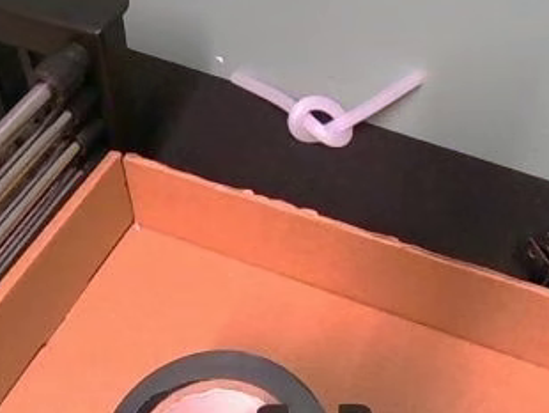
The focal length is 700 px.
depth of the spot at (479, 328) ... 25.8 cm.
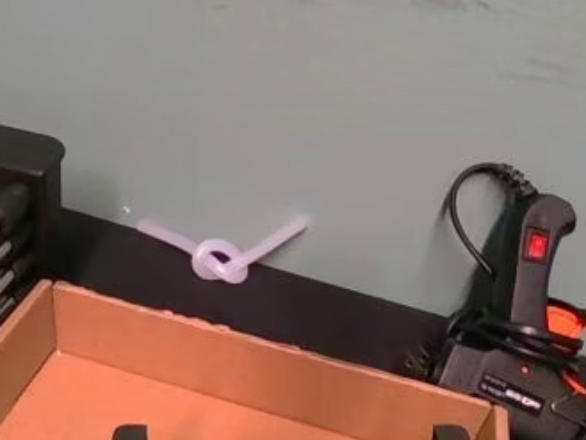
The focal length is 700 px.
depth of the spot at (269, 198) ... 38.0 cm.
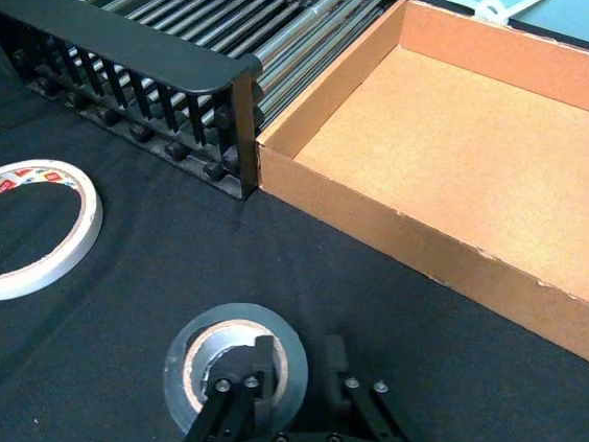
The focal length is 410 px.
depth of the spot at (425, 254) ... 20.9 cm.
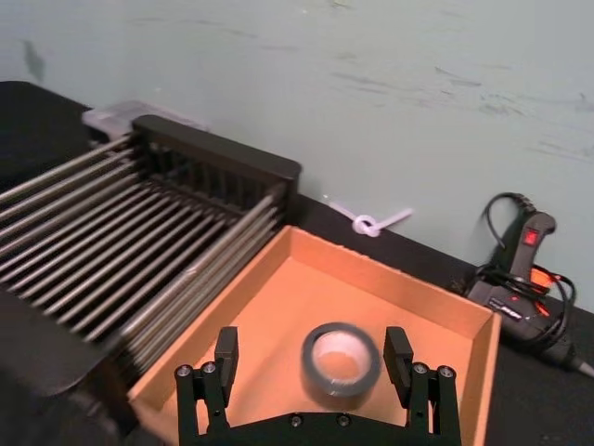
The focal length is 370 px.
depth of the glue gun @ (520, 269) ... 30.6 cm.
